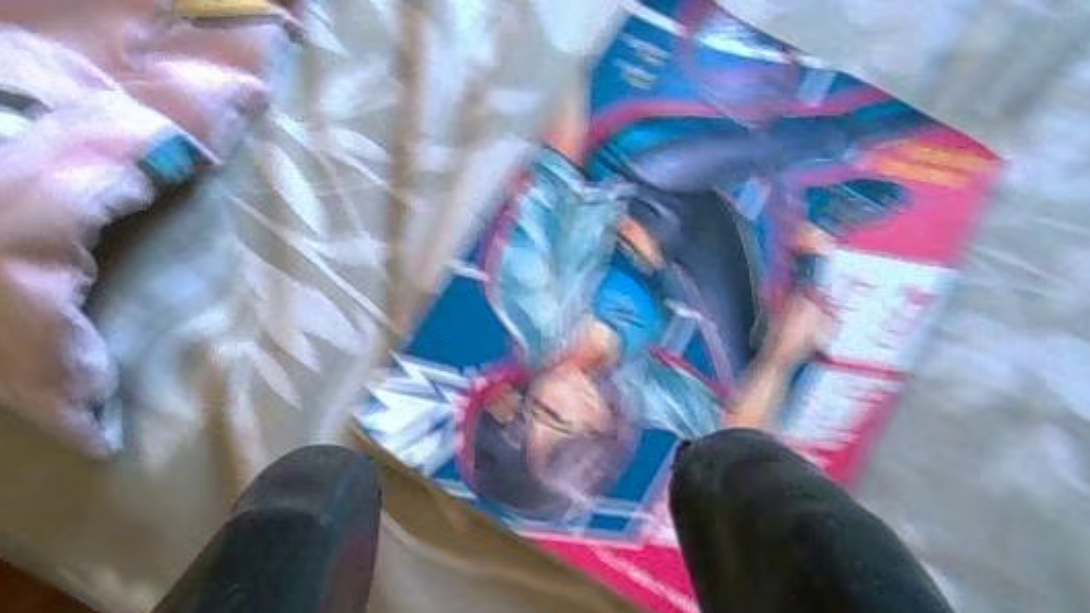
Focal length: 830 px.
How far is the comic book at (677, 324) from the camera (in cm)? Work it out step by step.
Real size ~ 19.8 cm
Opposite edges: (544, 547), (831, 69)
Size in pixels = sqrt((831 - 544)**2 + (547 - 69)**2) = 558 px
Depth = focal length * real size / size in pixels = 830 * 19.8 / 558 = 29.5 cm
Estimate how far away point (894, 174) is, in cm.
28.8
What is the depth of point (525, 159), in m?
0.282
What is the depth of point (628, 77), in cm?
28.9
